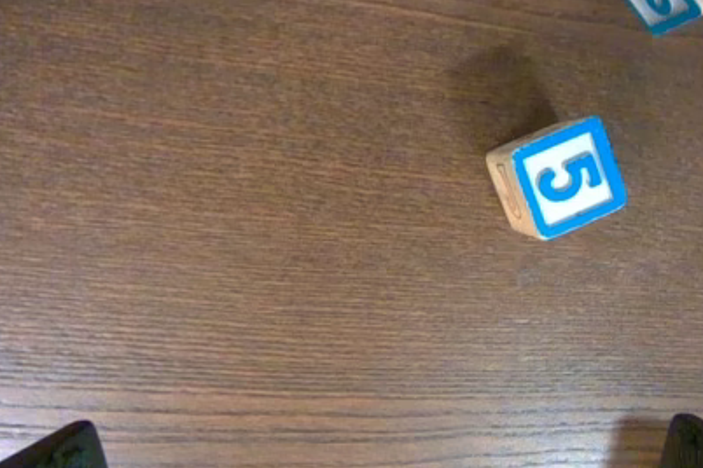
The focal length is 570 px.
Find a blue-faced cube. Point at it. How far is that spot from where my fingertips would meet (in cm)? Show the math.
Where the fingertips would meet: pixel (382, 450), depth: about 9.5 cm
Blue-faced cube: pixel (555, 170), depth: about 17.4 cm
Forward = object depth - fingertip depth = 17.4 - 9.5 = 7.9 cm
Right of the fingertips: about 5.2 cm
Down from the fingertips: about -5.8 cm
Total distance = sqrt(forward^2 + right^2 + down^2) = sqrt(7.9^2 + 5.2^2 + (-5.8)^2) = 11.1 cm
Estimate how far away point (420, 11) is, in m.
0.194
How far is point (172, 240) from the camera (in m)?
0.197
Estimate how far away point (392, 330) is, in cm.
20.8
